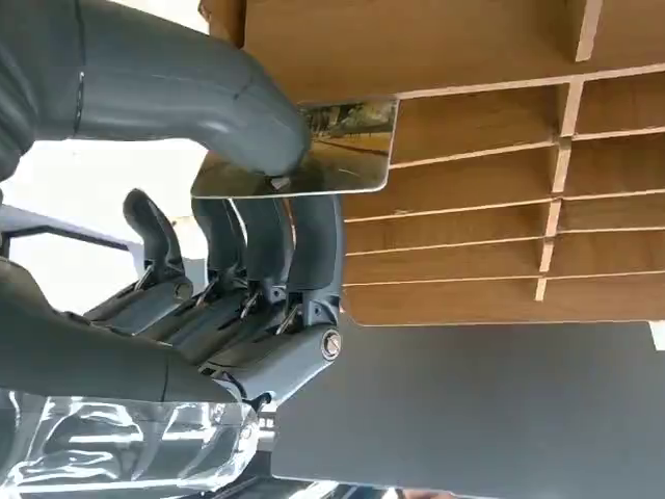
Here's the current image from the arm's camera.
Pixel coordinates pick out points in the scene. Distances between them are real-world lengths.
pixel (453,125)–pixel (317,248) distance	6.0 cm
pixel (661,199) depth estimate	16.3 cm
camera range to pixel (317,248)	13.6 cm
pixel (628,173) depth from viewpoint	14.9 cm
